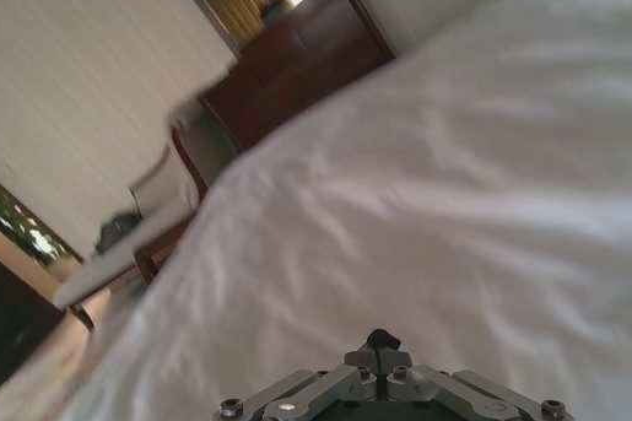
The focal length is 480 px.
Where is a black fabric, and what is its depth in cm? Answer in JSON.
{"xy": [120, 224], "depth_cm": 376.3}
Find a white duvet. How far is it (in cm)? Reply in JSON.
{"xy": [522, 201], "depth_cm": 47.5}
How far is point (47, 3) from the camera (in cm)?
319.9
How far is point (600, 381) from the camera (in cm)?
29.7
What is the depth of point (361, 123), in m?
1.054
